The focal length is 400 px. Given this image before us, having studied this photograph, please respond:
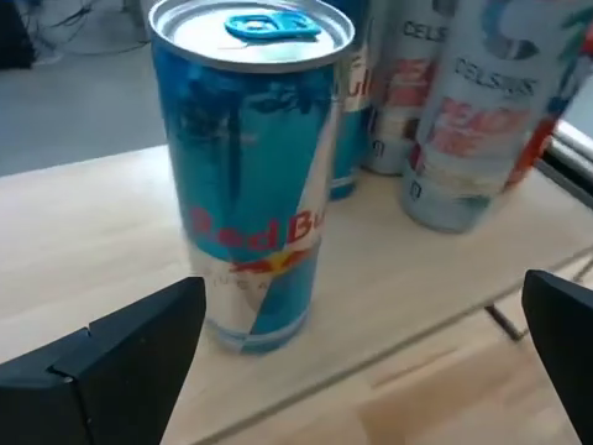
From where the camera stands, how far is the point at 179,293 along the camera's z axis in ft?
0.308

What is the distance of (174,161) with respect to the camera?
11.9cm

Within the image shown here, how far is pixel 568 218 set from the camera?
25.9 centimetres

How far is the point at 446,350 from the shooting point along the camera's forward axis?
0.350 meters

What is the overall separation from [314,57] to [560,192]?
0.261m

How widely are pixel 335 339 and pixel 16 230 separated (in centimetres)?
18.0

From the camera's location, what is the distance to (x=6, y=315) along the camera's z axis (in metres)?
0.187

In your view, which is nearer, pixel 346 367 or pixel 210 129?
pixel 210 129

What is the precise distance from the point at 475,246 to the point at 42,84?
255.1cm

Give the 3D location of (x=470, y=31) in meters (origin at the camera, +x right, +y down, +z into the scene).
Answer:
(0.076, -0.084, 0.171)

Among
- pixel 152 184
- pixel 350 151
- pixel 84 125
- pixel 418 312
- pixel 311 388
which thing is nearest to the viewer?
pixel 311 388

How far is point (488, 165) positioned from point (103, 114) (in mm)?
2182

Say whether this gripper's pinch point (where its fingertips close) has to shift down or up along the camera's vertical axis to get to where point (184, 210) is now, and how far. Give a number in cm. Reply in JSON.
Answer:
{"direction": "up", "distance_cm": 2.4}

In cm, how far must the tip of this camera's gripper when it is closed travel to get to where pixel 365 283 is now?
10.7

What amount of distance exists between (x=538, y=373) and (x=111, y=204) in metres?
0.365

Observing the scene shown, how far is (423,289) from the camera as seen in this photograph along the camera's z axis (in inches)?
8.37

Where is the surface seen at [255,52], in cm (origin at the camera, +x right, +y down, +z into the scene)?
(-1.0, -4.0, 9.5)

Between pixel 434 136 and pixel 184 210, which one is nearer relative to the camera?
pixel 184 210

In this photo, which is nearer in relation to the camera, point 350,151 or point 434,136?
point 434,136

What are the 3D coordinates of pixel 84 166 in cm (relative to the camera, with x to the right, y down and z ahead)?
(-13.5, -3.6, 26.3)

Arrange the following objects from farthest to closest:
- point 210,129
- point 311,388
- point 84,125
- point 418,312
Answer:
1. point 84,125
2. point 418,312
3. point 311,388
4. point 210,129

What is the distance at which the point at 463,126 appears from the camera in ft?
0.626

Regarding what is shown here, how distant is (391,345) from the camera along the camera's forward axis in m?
0.189

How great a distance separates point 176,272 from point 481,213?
0.576ft

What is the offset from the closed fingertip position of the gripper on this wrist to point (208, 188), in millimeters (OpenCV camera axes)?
(-41, -30, 6)

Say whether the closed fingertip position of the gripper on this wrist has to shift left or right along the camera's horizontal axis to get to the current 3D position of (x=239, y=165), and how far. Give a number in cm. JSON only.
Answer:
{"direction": "left", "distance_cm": 3.1}

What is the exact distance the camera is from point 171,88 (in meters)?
0.101
